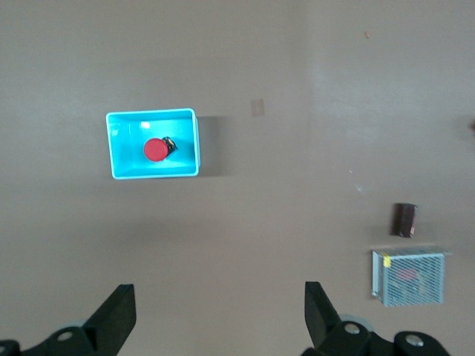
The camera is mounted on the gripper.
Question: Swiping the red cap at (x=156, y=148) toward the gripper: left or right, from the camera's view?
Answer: right

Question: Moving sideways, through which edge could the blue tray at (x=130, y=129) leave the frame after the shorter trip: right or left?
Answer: left

